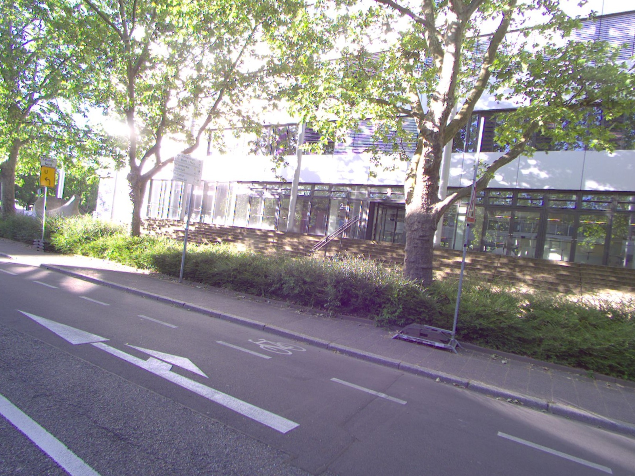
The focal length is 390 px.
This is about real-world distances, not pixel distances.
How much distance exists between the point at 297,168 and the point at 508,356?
595 inches

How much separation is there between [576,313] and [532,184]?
12.4 meters

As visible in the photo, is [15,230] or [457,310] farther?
[15,230]

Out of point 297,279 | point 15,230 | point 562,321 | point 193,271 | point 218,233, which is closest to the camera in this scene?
point 562,321

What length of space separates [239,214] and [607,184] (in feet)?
68.9

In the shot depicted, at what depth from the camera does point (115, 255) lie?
12960mm

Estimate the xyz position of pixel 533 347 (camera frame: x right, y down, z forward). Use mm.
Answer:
(3877, 1897, 7194)

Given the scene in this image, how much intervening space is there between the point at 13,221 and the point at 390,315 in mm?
17334

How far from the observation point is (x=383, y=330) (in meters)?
8.12

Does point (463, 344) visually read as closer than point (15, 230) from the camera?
Yes

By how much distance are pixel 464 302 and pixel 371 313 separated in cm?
195

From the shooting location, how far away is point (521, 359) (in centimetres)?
704

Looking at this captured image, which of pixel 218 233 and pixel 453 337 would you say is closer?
pixel 453 337

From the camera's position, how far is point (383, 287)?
27.8 feet

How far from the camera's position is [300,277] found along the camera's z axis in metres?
9.63

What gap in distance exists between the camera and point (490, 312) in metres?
7.86

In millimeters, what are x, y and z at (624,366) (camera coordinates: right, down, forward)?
(4931, 1998, 6524)

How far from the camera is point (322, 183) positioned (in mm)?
24110

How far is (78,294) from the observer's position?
812cm

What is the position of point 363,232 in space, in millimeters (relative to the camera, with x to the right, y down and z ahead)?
(2640, -309, 22854)

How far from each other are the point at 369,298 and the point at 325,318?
108 cm

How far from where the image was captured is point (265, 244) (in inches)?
742

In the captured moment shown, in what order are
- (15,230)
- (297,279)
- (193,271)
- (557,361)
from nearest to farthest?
(557,361) < (297,279) < (193,271) < (15,230)
